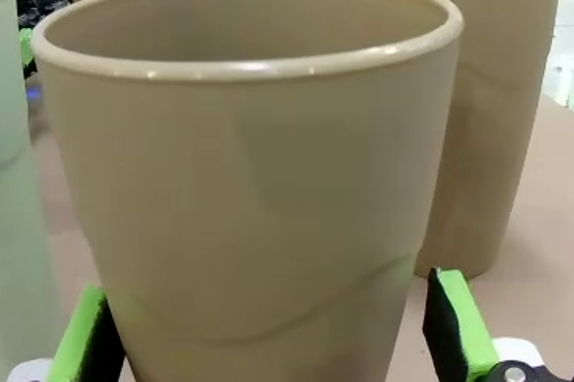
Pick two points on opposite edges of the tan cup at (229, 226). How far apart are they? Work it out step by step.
Physical size: about 6.2 cm
Edge pixels: (81, 226), (425, 226)
Apparent size = 425 - 81 = 344 px
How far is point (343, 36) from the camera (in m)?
0.122
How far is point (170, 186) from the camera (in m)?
0.077
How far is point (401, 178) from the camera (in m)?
0.084
